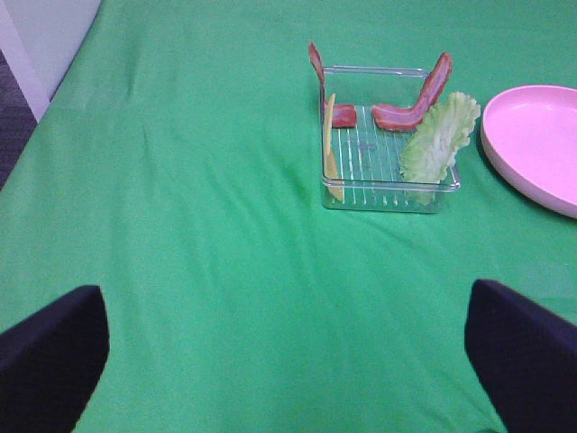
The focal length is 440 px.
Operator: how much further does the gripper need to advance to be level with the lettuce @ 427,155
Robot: 354 millimetres
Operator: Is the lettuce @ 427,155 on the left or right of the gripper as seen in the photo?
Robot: Right
